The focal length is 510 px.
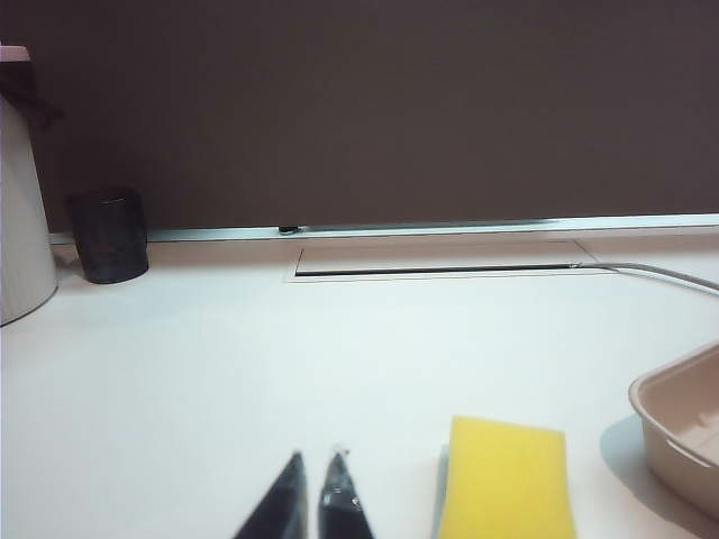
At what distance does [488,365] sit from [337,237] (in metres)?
0.350

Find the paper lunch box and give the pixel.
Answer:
(686, 431)

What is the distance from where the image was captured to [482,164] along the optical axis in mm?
666

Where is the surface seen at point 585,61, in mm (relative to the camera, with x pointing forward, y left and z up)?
(607, -256, 248)

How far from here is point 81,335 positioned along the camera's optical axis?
1.613ft

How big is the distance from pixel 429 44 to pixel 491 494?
0.510m

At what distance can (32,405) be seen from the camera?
39.5 centimetres

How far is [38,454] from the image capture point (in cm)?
34.7

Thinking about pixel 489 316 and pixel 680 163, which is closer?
pixel 489 316

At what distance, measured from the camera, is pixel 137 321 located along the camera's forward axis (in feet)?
1.684

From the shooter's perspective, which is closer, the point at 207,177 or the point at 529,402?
the point at 529,402

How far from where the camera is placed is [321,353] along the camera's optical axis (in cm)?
45.4

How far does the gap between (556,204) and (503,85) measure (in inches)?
6.95

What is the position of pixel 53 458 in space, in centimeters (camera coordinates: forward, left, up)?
(34.4, 21.2, -12.6)

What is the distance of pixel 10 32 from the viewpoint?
0.593 m

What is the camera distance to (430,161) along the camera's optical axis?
0.666 meters

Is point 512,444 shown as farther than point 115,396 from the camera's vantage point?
No

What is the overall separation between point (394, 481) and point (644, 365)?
0.798ft

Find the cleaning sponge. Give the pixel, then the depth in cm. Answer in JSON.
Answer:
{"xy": [506, 477], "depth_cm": 27.3}
